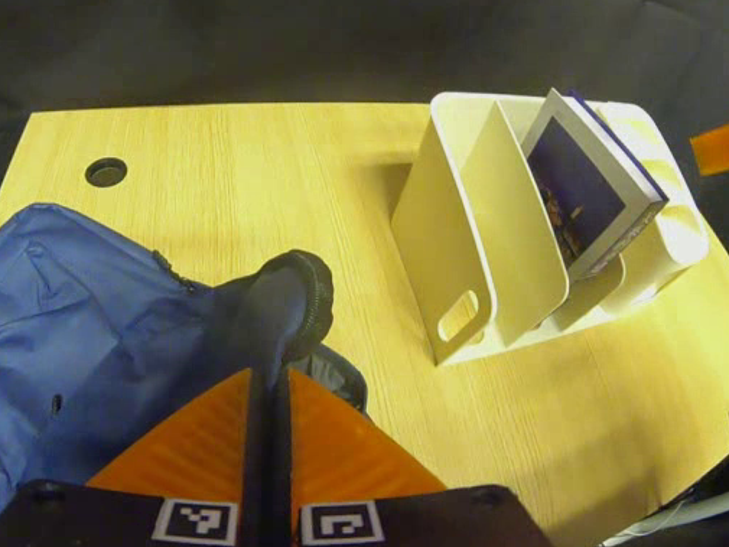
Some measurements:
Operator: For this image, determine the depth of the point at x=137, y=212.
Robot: about 0.505 meters
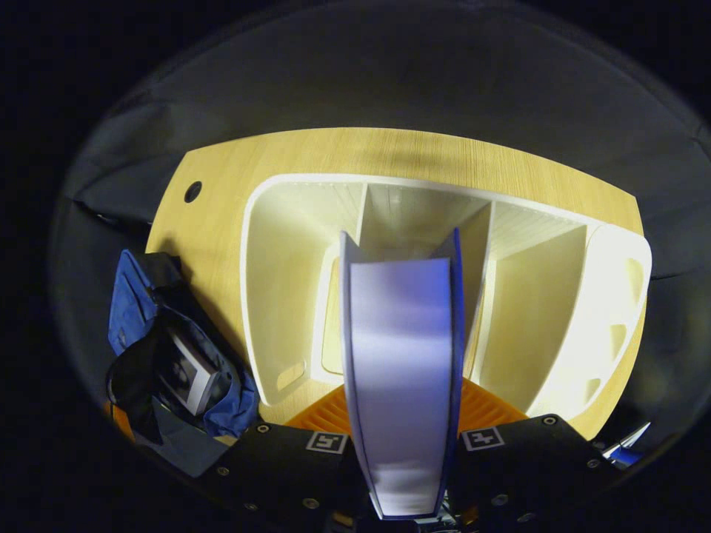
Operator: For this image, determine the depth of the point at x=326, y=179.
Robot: about 0.140 meters
